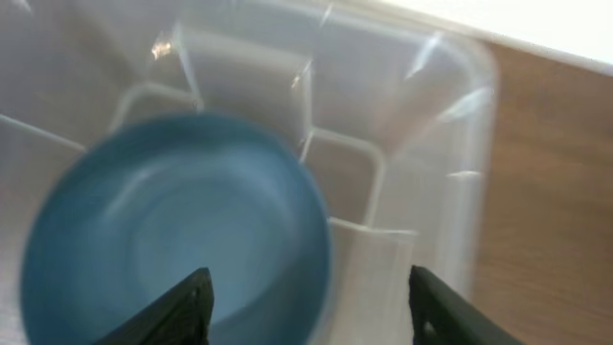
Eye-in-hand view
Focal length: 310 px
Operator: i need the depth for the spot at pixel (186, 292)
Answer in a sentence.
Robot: I'd say 78mm.
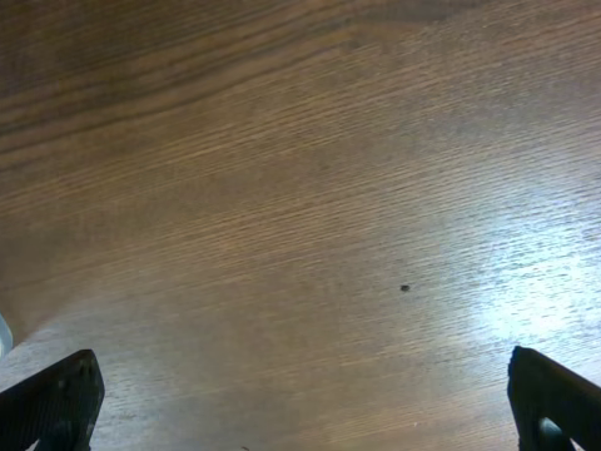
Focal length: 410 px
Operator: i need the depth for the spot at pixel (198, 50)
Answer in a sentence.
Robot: I'd say 205mm.
